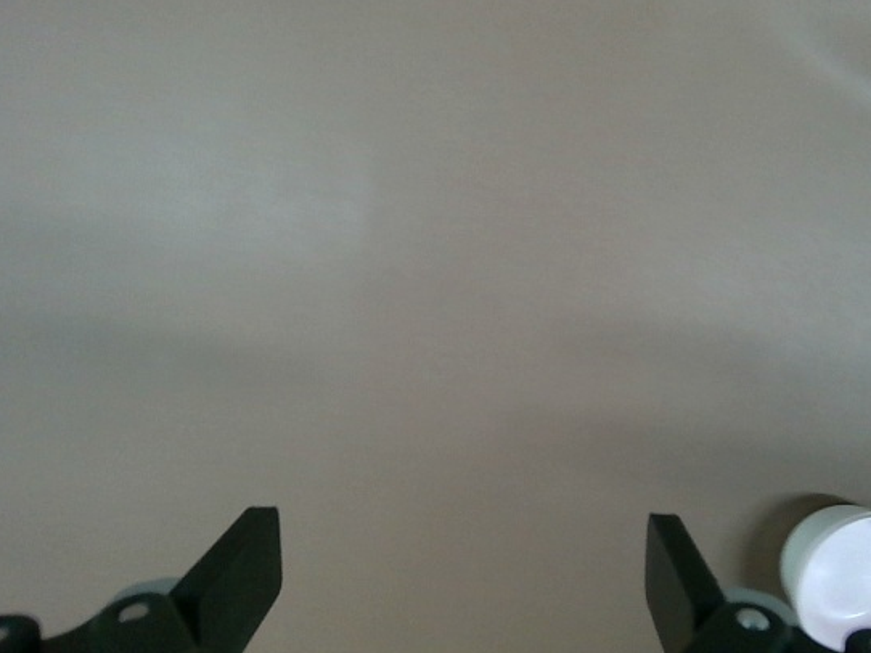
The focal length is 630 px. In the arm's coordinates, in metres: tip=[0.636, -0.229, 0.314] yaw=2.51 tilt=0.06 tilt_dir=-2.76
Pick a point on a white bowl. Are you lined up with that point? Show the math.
White bowl: at (860, 566)
Where the gripper would land: (477, 379)
Error right in the picture ~ 0.288 m
Error up in the picture ~ -0.145 m
Picture right, in the arm's axes = (cos(yaw), sin(yaw)) = (cos(2.51), sin(2.51)) = (-0.807, 0.590)
Picture up, in the arm's axes = (-sin(yaw), cos(yaw)) = (-0.590, -0.807)
Move = error right * picture right + error up * picture up = 0.288 * (-0.807, 0.590) + (-0.145) * (-0.590, -0.807) = (-0.147, 0.287) m
Target = tip + move = (0.636, -0.229) + (-0.147, 0.287) = (0.489, 0.058) m
Length of the move = sqrt((-0.147)**2 + 0.287**2) = 0.322 m
Lined up (within 0.02 m)? 0.322 >= 0.02, so no
